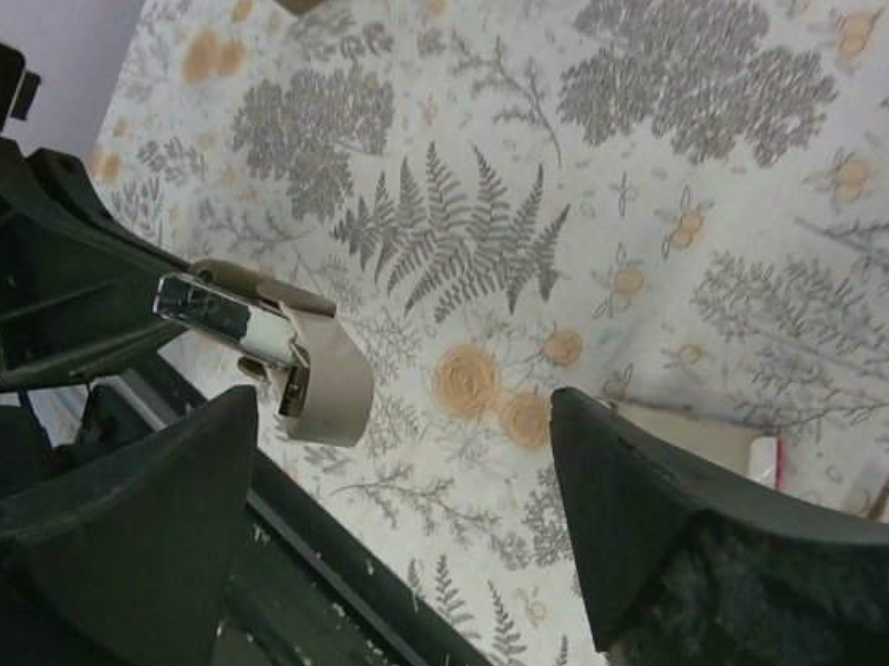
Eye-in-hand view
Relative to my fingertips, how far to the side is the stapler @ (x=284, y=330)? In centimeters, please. 3.6 cm left.
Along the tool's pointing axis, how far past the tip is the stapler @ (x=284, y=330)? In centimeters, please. Roughly 4.0 cm ahead of the tips.
